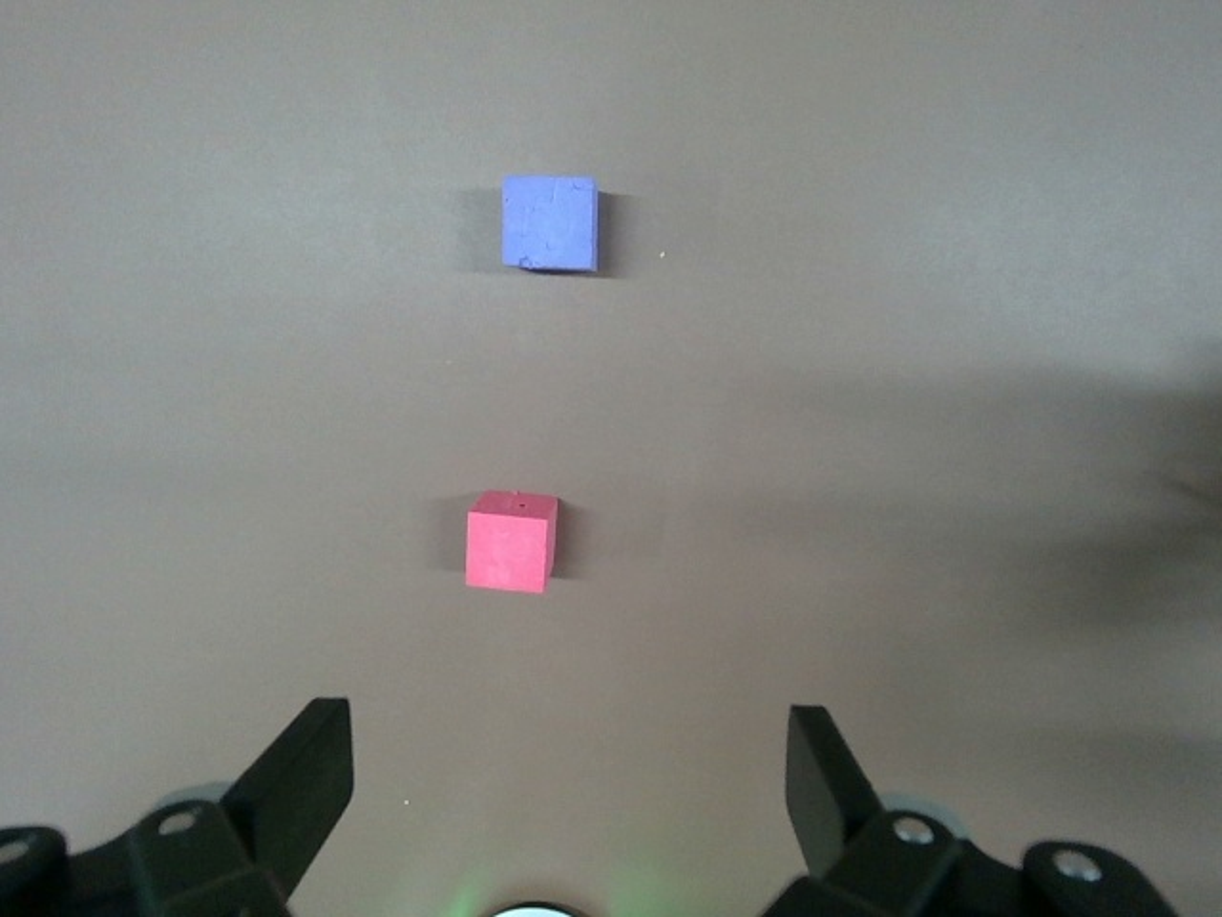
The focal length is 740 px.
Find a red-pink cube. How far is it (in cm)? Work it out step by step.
Location: (510, 526)
Endpoints: (505, 590), (515, 491)
Size in the image = √((515 - 505)² + (590 - 491)²) = 100 px
Actual size ≈ 7.9 cm
Distance from the camera = focal length × actual size / size in the image = 740 × 7.9 / 100 = 58.5 cm
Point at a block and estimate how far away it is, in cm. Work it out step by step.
Location: (548, 218)
Endpoints: (549, 176), (549, 270)
Size in the image = 270 - 176 = 94 px
Actual size ≈ 6.1 cm
Distance from the camera = focal length × actual size / size in the image = 740 × 6.1 / 94 = 48.0 cm
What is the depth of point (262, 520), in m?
0.62
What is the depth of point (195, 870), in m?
0.09
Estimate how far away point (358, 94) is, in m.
0.54
